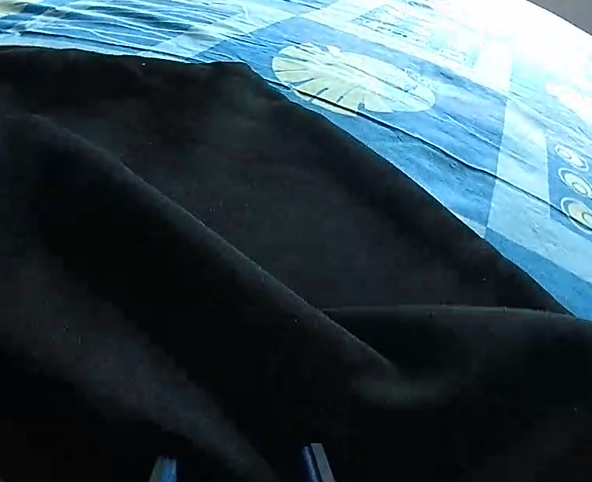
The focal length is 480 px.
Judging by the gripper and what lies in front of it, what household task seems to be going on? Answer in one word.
Folding

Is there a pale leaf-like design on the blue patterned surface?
Yes, there is.

Tell me how far into the scene the bed @ 508,148 sits, measured from the camera. Give it in centimeters. Leave out the unit.
32.4

Camera distance of the point at 135,323 in centimeters? Leave out the unit.
12.2

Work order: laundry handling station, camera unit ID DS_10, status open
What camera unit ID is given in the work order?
The camera unit ID is DS_10.

Need depth of the spot @ 121,257 from the camera. Give it in centimeters. Leave out the unit.
13.1

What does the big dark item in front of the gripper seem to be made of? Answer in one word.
Fabric

